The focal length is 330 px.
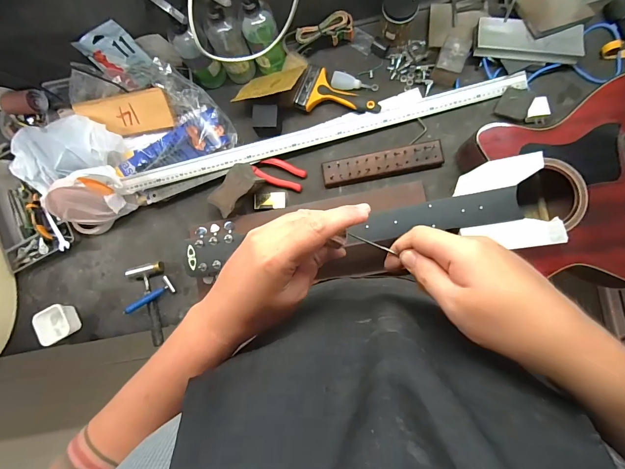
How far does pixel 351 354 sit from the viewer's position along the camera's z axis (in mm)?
269

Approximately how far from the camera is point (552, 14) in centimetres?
63.4

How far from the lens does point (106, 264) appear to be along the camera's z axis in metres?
0.769

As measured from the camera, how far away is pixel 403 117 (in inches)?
27.14

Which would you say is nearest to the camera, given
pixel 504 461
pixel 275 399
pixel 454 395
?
pixel 504 461

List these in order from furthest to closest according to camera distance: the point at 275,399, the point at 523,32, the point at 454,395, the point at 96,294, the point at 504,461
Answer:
the point at 96,294
the point at 523,32
the point at 275,399
the point at 454,395
the point at 504,461

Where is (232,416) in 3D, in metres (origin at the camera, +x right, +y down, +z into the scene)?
(-0.054, 0.122, 0.220)

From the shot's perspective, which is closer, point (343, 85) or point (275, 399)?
point (275, 399)

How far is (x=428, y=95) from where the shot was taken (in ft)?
2.298

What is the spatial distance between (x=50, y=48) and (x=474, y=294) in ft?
2.797

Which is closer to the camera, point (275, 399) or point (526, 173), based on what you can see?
point (275, 399)

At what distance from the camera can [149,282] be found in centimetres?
73.5

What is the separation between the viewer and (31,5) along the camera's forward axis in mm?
556

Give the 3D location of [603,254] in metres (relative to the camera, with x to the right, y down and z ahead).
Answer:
(0.484, 0.034, 0.544)

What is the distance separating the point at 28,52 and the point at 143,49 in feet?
0.679

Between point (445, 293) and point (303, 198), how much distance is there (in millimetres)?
491

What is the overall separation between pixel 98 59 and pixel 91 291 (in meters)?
0.500

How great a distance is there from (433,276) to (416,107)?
531 millimetres

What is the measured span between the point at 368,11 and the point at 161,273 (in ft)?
2.339

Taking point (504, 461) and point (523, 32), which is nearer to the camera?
point (504, 461)

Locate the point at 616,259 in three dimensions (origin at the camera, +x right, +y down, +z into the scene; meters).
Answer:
(0.508, 0.041, 0.546)

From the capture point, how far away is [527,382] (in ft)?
0.829

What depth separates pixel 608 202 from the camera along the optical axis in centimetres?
53.7
